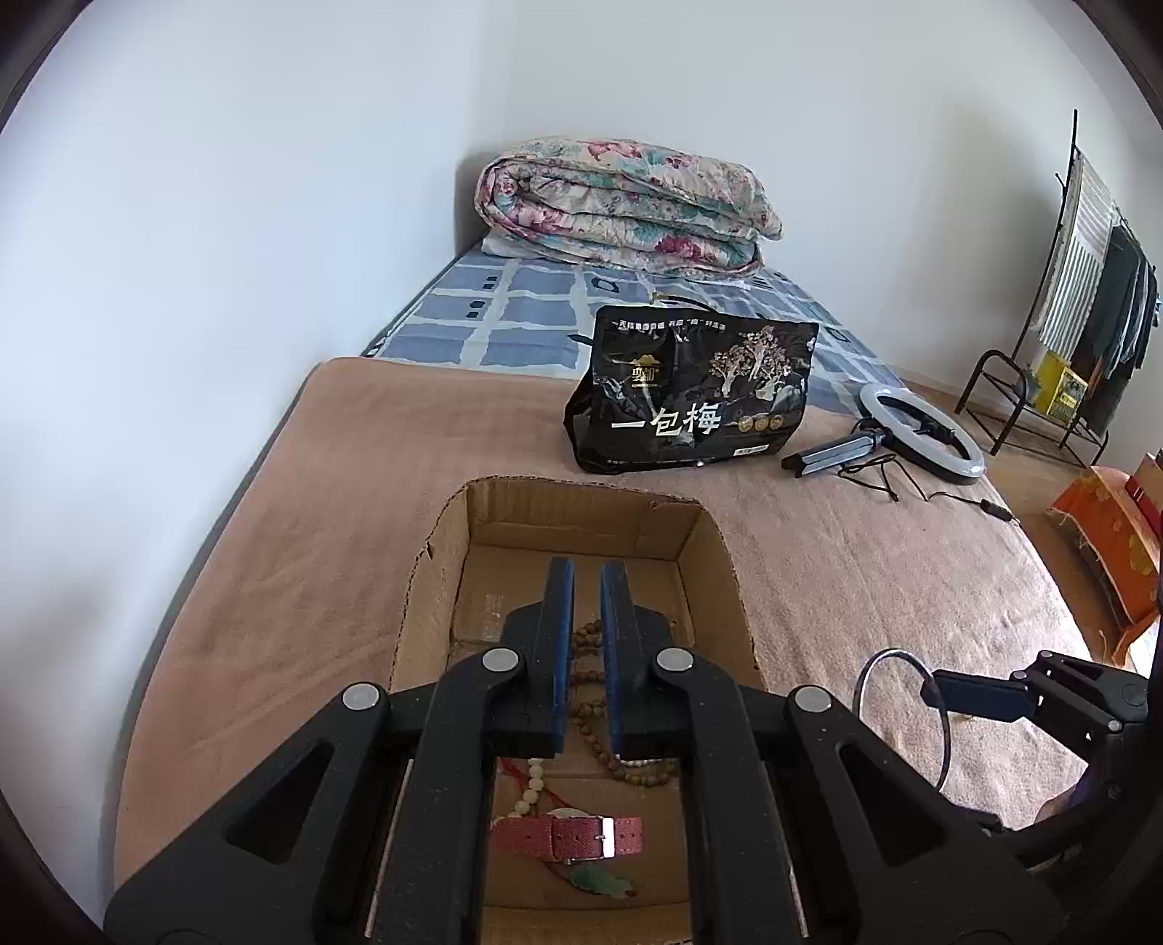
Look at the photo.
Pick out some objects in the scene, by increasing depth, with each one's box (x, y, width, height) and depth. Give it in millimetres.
- red leather watch: [491, 816, 152, 47]; 127 mm
- cardboard box: [392, 478, 370, 467]; 303 mm
- black plastic snack bag: [564, 306, 254, 168]; 369 mm
- white ring light: [859, 384, 127, 99]; 547 mm
- folded floral quilt: [475, 137, 306, 142]; 925 mm

